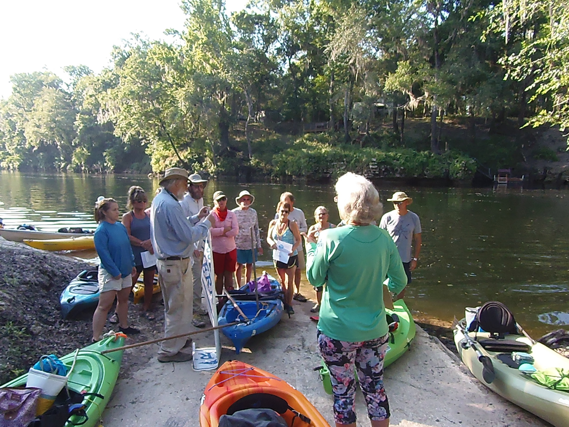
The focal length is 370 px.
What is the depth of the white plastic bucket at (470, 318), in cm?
484.4
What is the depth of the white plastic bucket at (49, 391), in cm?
262.5
